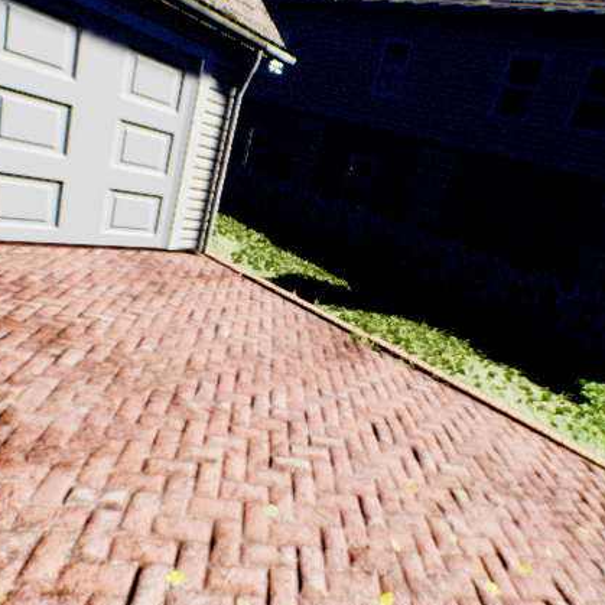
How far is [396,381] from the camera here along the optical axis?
5437mm

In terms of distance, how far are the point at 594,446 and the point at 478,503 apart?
8.92 feet

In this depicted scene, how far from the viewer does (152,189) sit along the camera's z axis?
710cm

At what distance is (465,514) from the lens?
3.44 meters

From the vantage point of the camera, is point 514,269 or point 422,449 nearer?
point 422,449

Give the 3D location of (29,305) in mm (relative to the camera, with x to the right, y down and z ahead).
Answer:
(-2661, 37, 4668)

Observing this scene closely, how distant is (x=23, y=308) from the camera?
4.58 meters

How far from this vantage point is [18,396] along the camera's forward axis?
334cm

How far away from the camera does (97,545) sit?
240cm

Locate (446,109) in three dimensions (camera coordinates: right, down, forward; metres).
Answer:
(4.18, -5.55, 13.26)

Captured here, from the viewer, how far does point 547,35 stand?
454 inches

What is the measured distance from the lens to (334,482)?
11.1 ft

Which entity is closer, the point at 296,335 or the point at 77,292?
the point at 77,292

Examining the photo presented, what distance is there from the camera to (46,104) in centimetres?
568

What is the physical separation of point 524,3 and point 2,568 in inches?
592

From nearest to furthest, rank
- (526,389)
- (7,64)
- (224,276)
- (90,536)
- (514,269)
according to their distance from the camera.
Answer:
1. (90,536)
2. (7,64)
3. (526,389)
4. (224,276)
5. (514,269)

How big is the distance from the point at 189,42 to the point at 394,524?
6579 mm

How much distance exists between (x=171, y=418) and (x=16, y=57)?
14.7 feet

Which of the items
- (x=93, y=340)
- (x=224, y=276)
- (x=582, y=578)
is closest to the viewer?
(x=582, y=578)

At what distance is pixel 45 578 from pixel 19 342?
2.36 metres

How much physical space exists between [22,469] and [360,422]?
2.68m

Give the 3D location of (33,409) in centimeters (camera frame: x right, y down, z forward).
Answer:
(-184, 74, 325)

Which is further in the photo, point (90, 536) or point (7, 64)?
point (7, 64)
